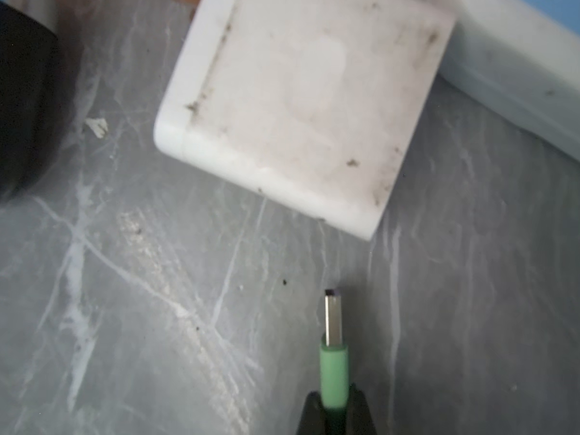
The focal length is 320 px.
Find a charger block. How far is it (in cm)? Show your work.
Position in the image: (313, 52)
Opposite edges: (186, 37), (414, 128)
Size in the image = √((414 - 186)² + (128 - 37)²) = 245 px
Real size ≈ 5.5 cm
Depth = focal length · real size / size in the image = 320 · 5.5 / 245 = 7.2 cm
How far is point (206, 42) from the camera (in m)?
0.073
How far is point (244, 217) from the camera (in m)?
0.104
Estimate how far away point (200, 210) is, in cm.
10.4
